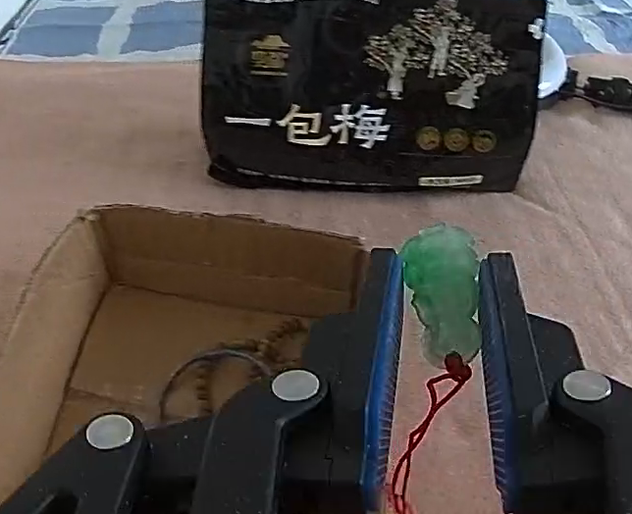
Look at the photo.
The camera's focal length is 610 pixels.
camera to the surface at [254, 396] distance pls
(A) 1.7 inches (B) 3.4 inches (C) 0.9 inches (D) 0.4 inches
(B)
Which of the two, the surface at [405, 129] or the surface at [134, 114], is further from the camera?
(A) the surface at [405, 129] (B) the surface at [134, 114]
(B)
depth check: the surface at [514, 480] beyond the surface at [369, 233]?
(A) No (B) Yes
(A)
